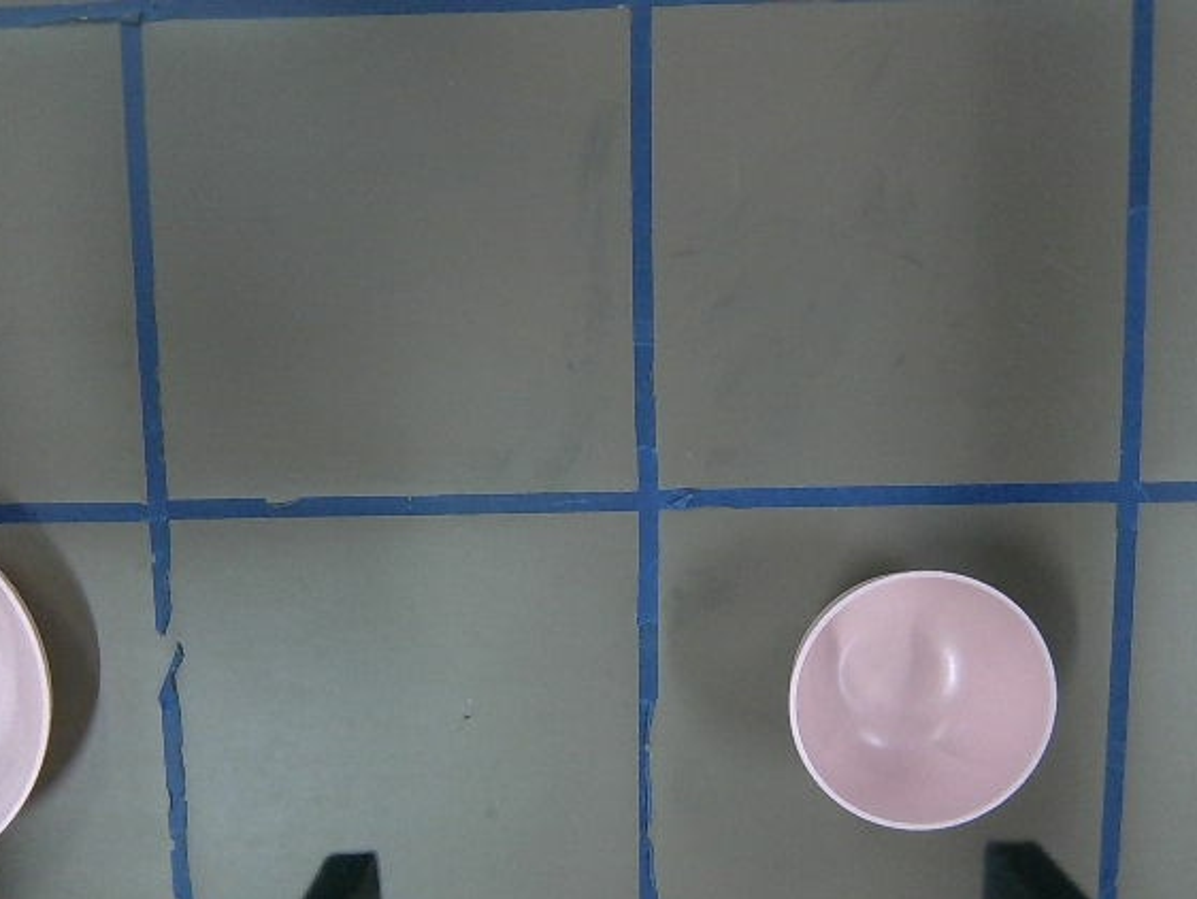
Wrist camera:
To fit around the bowl seen at [923, 701], the fingers should spread 11.9 cm.
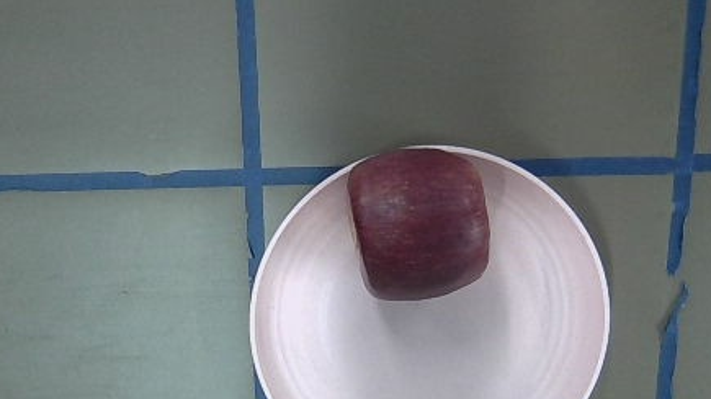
To fit around the apple, the fingers should spread 6.2 cm.
